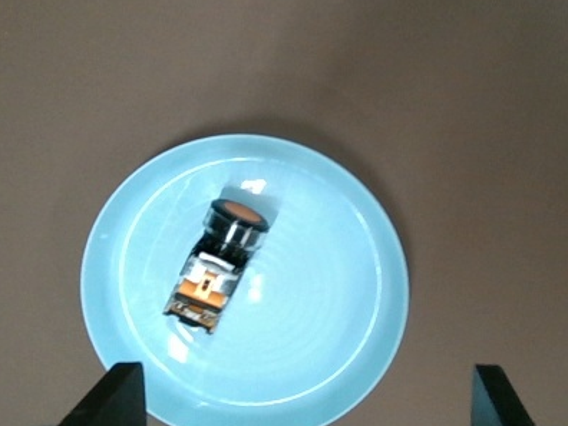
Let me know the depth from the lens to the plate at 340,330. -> 33.6 centimetres
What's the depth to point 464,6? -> 29.4 centimetres
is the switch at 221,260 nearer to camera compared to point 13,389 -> yes
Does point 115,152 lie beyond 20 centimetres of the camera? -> yes
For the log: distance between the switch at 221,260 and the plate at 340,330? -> 8.9 centimetres
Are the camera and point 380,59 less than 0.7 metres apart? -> yes
